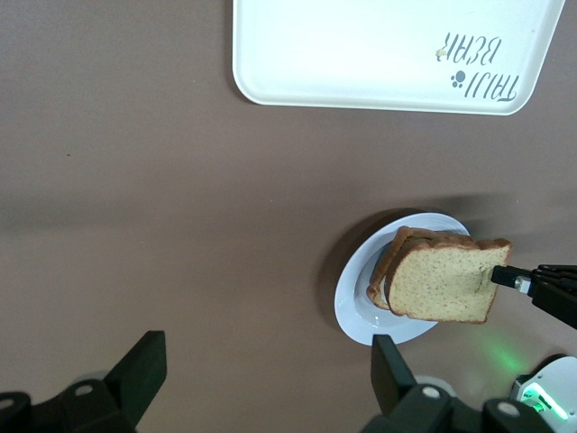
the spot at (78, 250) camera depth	36.9 centimetres.
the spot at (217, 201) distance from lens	39.2 centimetres.
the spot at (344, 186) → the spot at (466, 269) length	19.1 centimetres.
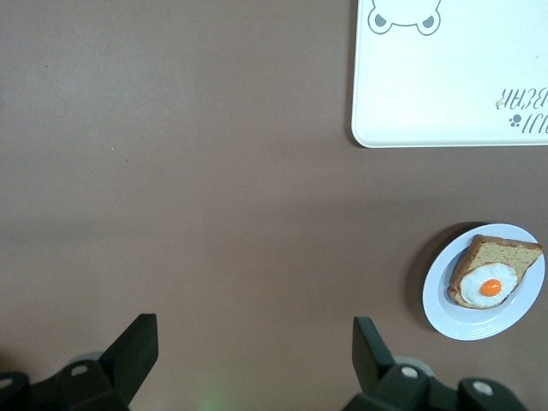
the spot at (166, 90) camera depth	44.5 centimetres.
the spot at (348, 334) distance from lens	59.2 centimetres.
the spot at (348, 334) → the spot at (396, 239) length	19.2 centimetres.
